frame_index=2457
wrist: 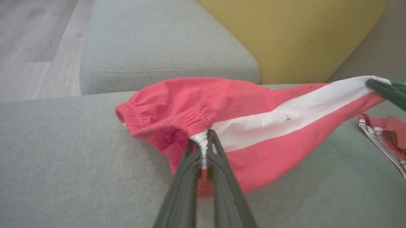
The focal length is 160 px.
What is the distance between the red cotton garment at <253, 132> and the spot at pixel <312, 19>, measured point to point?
~49.2 centimetres
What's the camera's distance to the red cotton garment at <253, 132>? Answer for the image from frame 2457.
~14.6 centimetres
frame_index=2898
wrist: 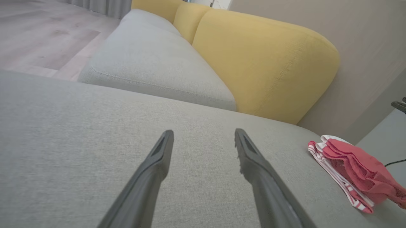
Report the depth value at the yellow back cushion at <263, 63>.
~60.9 centimetres
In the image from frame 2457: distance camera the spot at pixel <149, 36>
~44.4 centimetres
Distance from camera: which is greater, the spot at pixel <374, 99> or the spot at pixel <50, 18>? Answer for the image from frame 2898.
The spot at pixel <50, 18>
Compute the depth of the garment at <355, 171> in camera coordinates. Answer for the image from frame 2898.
~29.9 centimetres
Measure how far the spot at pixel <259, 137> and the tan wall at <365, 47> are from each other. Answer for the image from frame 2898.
~64.3 centimetres
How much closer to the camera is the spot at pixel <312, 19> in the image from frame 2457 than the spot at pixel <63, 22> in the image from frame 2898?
121.0 centimetres
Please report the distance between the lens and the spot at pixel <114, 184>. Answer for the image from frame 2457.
~16.5 centimetres
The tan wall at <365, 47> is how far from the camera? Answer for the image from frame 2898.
~57.2 centimetres
